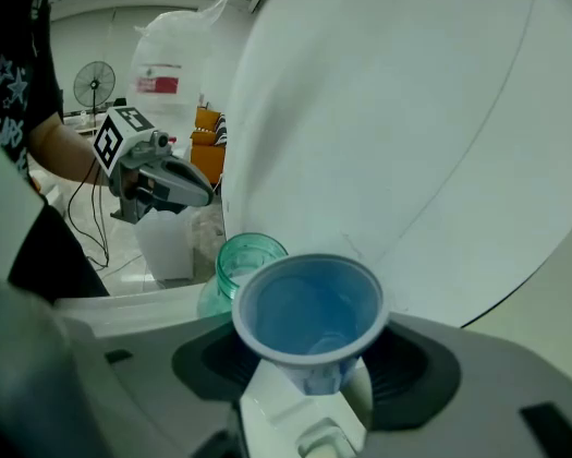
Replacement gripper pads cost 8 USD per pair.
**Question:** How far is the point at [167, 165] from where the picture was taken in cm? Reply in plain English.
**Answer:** 22.3 cm, roughly.

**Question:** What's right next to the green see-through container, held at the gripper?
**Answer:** a blue cup with a pale rim

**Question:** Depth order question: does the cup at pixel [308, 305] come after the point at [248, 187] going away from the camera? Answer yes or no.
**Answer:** No.

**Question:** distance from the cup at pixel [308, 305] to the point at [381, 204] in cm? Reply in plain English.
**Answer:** Estimated: 12.1 cm.

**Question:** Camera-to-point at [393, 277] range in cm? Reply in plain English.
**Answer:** The depth is 13.6 cm.

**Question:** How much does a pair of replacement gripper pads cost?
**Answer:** A pair of replacement gripper pads costs 8 USD.

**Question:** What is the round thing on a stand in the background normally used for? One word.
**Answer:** Cooling

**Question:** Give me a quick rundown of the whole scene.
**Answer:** A gripper in the foreground holds a blue cup beside a green transparent container, with a big white surface filling much of the view. On the left, a person in dark clothes is by another handheld device with a black-and-white marker on it. Behind are a standing fan, a hanging clear plastic bag and some orange furniture.

